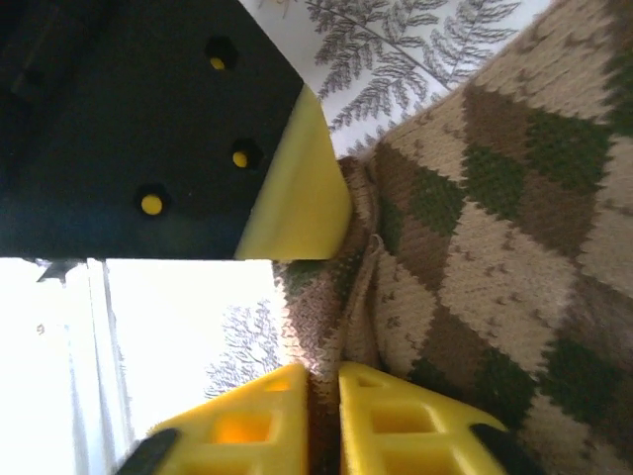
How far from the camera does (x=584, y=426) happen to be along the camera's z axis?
71 millimetres

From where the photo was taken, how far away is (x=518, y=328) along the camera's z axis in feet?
0.25

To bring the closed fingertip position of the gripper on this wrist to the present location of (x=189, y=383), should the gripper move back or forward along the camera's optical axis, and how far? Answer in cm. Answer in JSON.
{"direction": "forward", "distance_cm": 5.9}

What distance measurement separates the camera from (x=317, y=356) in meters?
0.09

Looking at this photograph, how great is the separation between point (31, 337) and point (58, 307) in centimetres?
5.1

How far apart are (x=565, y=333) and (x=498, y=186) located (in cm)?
3.1

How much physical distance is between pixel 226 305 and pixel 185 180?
9.0cm

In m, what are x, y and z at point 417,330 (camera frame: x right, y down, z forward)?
(0.023, 0.022, 0.091)

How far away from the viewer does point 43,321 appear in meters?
0.26

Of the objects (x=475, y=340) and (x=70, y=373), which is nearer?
(x=475, y=340)

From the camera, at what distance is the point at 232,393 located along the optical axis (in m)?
0.08

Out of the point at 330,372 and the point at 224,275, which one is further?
the point at 224,275

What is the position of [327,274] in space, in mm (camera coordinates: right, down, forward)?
(2, 9, 94)

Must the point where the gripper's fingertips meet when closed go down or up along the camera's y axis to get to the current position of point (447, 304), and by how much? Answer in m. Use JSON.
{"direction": "up", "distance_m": 0.021}

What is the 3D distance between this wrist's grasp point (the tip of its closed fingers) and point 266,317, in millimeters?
42

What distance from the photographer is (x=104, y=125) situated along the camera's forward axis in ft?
0.18

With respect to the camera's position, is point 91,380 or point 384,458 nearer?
point 384,458

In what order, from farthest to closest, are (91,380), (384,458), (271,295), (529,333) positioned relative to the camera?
1. (91,380)
2. (271,295)
3. (529,333)
4. (384,458)

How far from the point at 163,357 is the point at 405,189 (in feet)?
0.42

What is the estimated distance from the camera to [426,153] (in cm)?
9.1

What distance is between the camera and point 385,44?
4.41 inches

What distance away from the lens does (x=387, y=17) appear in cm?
11.2

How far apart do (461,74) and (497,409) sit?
7.9 cm

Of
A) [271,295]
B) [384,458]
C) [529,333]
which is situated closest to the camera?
[384,458]

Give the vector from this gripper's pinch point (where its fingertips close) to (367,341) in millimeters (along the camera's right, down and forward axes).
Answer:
(11, -10, 3)

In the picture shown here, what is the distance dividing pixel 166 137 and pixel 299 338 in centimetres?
5.6

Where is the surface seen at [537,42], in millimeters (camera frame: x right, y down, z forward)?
(44, -39, 77)
